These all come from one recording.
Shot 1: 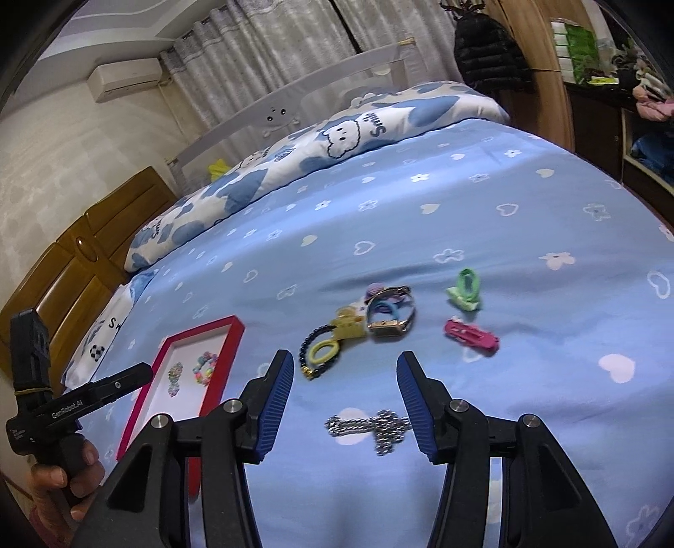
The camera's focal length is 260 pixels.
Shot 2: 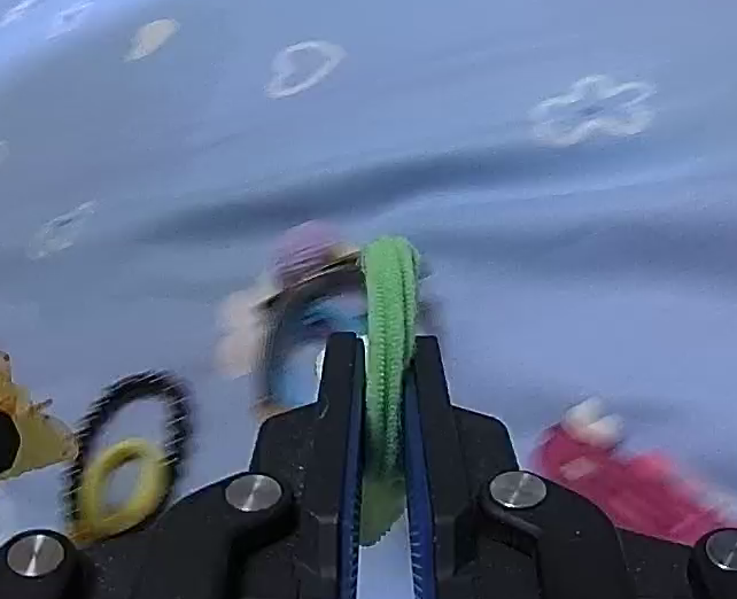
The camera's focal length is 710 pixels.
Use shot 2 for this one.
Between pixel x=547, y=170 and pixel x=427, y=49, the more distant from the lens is pixel x=427, y=49.
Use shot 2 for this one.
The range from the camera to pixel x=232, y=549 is 8 centimetres.
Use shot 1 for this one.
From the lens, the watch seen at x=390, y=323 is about 26 centimetres away.
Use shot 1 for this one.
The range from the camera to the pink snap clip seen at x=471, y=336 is 22 centimetres.
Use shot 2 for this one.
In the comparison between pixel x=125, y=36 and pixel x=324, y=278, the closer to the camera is pixel x=324, y=278.
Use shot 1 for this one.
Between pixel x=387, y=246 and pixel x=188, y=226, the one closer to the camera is pixel x=387, y=246.
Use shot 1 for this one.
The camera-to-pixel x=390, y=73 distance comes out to 108 centimetres.
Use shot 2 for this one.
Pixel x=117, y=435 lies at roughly 24 centimetres from the camera.
